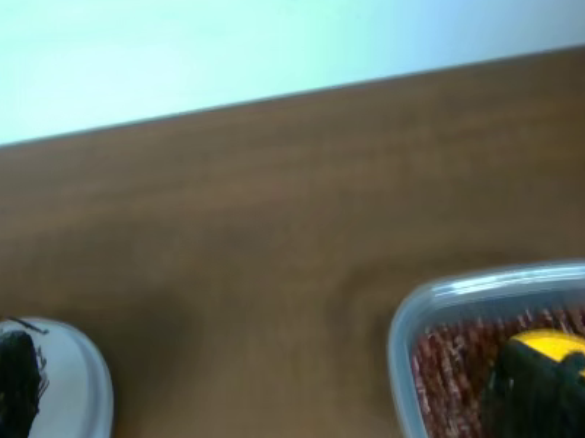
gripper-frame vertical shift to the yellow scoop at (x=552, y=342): Down: 0.119 m.
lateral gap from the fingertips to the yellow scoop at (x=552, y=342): Right: 0.160 m.
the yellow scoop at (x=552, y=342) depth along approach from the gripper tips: 0.134 m.
